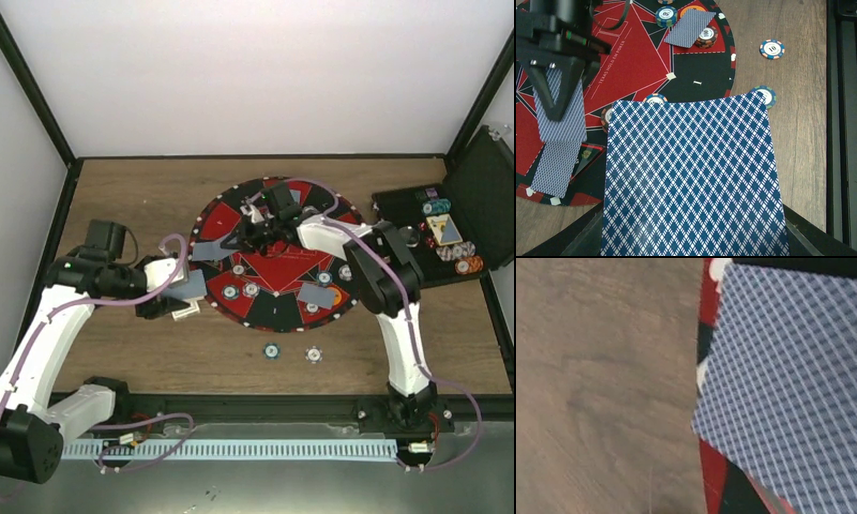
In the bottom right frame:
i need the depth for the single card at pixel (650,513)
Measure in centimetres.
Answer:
25.4 centimetres
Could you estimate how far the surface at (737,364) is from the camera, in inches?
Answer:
6.6 inches
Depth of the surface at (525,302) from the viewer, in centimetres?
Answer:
39.4 centimetres
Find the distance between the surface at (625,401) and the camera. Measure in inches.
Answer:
10.4 inches
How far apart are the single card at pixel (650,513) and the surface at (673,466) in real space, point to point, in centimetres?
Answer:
4.0 centimetres
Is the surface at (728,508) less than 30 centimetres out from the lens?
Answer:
yes
